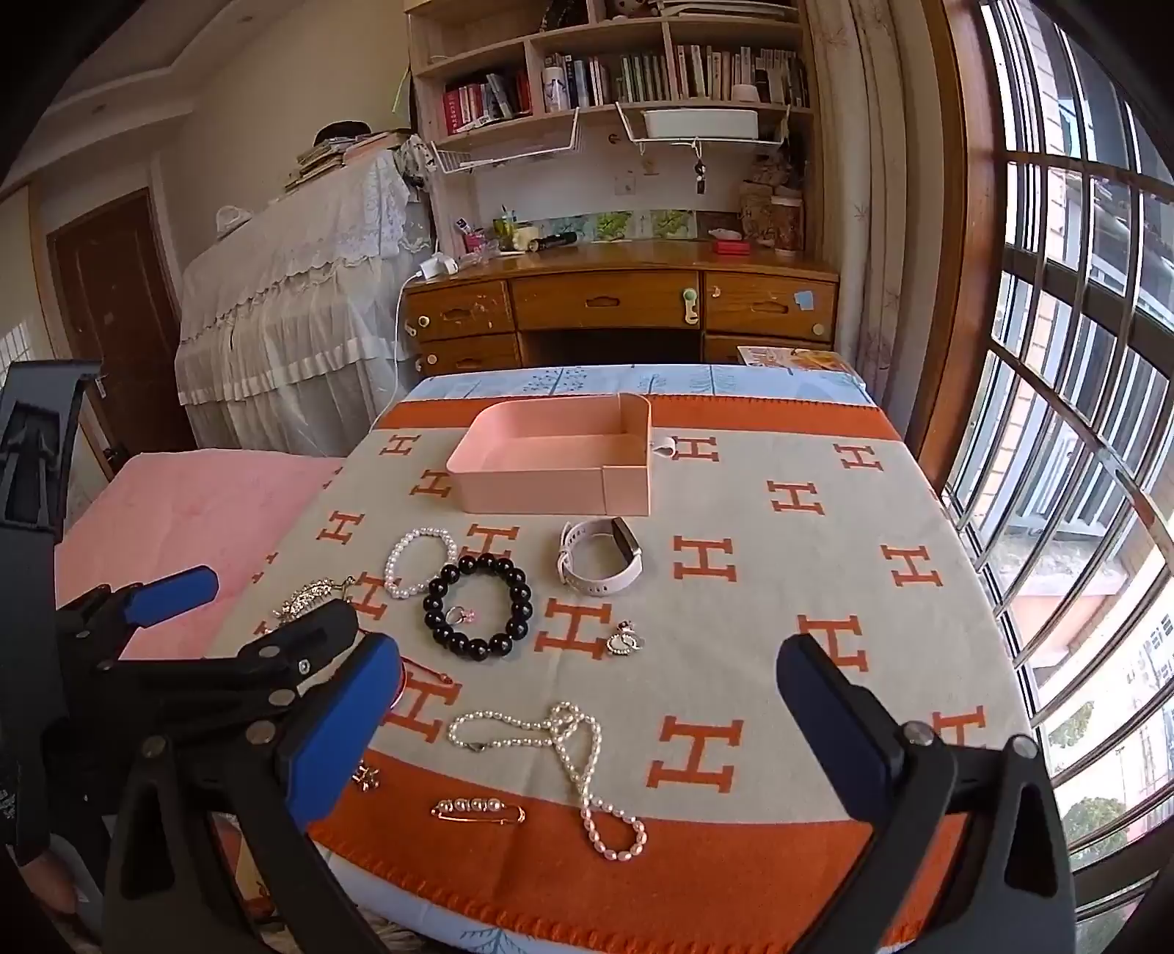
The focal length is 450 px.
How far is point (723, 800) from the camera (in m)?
0.19
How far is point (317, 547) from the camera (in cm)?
38.8
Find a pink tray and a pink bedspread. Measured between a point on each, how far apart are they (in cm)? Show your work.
Pink tray: pixel (544, 455), depth ≈ 45.6 cm
Pink bedspread: pixel (218, 508), depth ≈ 70.9 cm
Difference across the image ≈ 73.7 cm
Depth difference = 70.9 − 45.6 = 25.3 cm
Straight-line distance = √(difference across the image² + depth difference²) = √(73.7² + 25.3²) = 77.9 cm
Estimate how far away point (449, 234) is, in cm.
126.4
